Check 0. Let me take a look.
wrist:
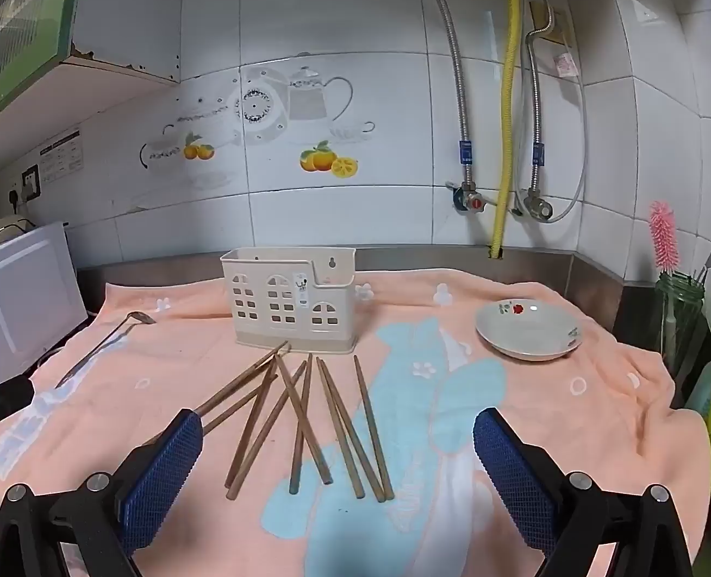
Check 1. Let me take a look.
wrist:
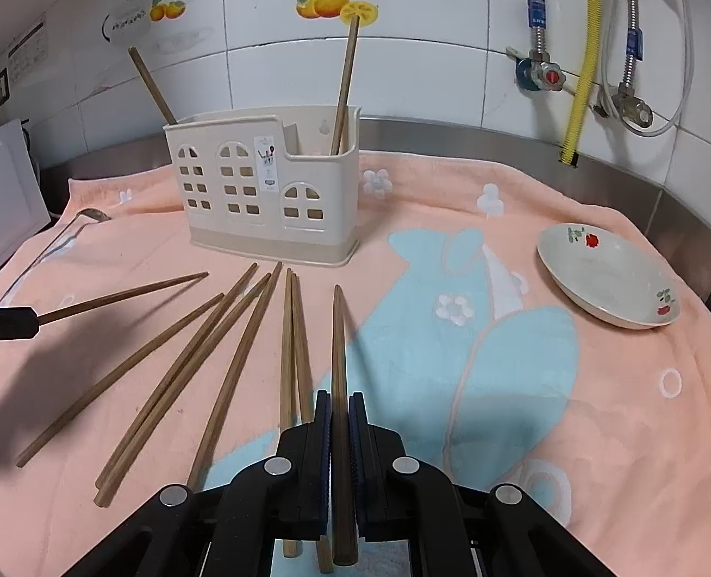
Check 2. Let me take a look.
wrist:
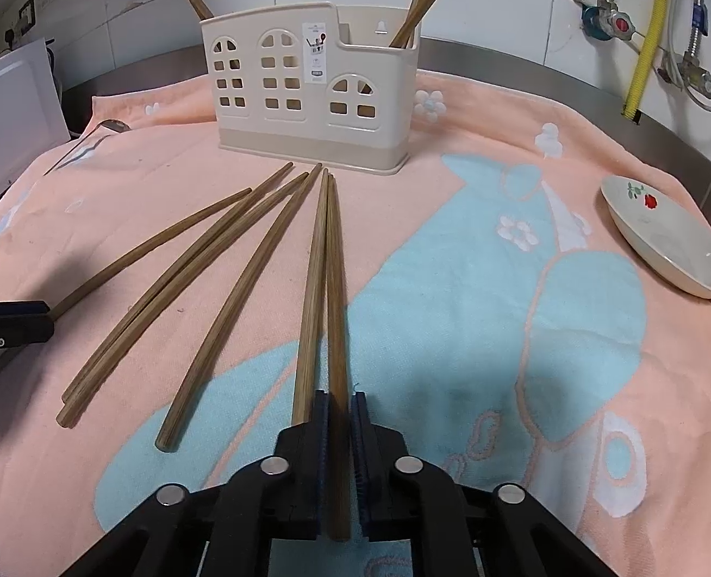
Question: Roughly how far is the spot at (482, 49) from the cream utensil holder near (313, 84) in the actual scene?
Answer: Roughly 213 mm

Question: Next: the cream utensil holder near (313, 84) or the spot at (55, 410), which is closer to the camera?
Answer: The spot at (55, 410)

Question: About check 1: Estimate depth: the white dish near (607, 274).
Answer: Roughly 308 mm

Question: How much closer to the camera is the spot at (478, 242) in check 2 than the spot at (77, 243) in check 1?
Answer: 162 mm

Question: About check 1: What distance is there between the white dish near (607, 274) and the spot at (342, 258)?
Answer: Roughly 306 mm

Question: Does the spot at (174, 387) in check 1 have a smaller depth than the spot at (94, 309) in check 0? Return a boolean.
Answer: True

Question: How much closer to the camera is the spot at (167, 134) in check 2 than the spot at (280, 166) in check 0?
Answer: 208 mm

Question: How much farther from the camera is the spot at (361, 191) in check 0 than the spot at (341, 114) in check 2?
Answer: 337 mm

